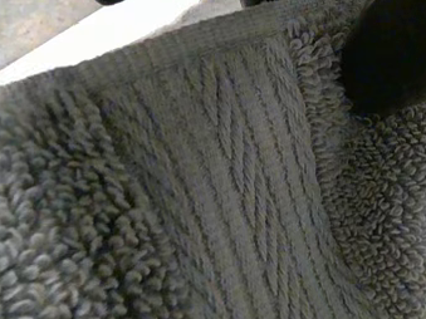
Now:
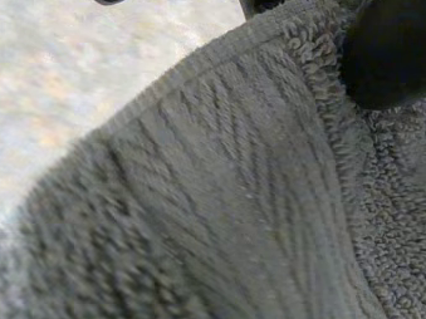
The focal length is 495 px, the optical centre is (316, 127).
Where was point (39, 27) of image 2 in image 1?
out of view
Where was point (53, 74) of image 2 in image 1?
out of view
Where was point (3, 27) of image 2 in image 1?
out of view
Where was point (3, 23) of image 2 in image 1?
out of view
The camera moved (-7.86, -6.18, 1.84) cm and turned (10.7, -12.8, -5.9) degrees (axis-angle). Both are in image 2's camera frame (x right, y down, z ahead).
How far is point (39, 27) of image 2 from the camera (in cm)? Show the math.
In image 1: out of view, so can't triangulate
Depth by eye ≈ 59.1 cm
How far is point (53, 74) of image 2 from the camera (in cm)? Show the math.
In image 1: out of view, so can't triangulate
Depth by eye ≈ 60.2 cm
